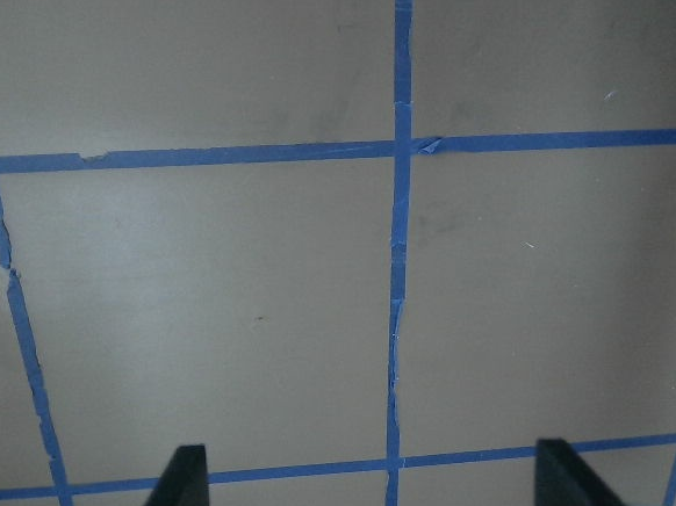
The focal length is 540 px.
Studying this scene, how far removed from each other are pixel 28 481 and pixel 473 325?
335mm

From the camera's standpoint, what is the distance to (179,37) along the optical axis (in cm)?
29.3

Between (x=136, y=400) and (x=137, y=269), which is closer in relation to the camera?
(x=137, y=269)

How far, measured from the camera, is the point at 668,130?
340 mm

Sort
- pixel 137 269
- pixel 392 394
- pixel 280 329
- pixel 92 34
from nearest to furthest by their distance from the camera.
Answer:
1. pixel 92 34
2. pixel 137 269
3. pixel 280 329
4. pixel 392 394

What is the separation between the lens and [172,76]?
11.76 inches

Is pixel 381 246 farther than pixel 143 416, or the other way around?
pixel 143 416

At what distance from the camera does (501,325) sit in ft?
1.23

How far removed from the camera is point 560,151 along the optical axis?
13.27 inches

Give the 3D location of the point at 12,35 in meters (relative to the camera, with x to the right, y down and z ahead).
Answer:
(-0.173, -0.116, 0.283)

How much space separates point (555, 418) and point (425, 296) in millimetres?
150

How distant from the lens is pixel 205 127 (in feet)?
1.01

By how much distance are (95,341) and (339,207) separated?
18.1 cm

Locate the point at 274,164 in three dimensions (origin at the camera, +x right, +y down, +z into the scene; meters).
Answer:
(-0.038, -0.053, 0.321)

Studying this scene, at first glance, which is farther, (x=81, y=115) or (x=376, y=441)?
(x=376, y=441)

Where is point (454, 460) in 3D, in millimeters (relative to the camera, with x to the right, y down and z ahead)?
(89, 158, 411)

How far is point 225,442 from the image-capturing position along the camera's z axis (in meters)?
0.38

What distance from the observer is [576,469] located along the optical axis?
0.415ft

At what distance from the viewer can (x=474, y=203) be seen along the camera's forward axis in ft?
1.13

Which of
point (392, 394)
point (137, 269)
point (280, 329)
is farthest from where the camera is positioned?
point (392, 394)

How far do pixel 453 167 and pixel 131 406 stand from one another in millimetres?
267

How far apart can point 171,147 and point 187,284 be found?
86 mm

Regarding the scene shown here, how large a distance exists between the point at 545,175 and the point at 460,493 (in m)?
0.25
